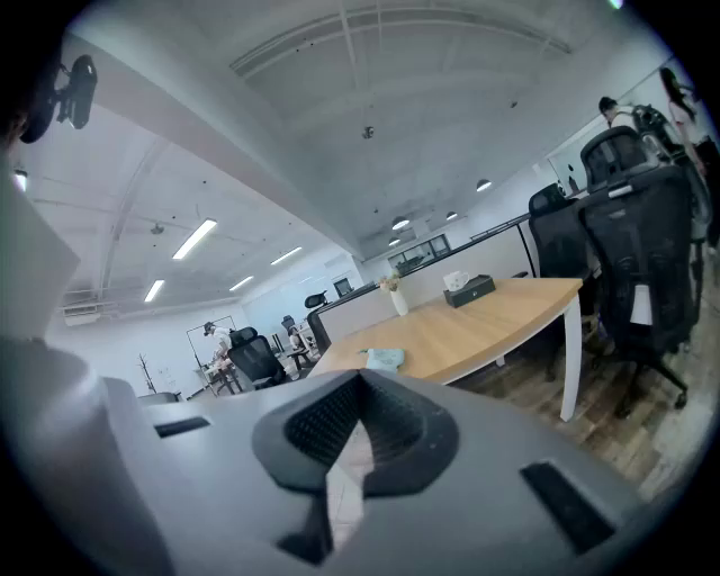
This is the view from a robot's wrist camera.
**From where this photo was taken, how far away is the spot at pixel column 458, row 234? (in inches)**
224.6 in.

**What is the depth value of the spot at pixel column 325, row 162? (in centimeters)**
273.7 cm.

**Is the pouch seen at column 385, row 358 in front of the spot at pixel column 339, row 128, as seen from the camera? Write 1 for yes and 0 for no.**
1

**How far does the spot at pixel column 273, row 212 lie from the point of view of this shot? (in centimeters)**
383.5 cm.

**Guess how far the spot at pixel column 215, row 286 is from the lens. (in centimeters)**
489.6 cm.

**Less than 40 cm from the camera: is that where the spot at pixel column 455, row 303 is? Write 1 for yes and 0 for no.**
0

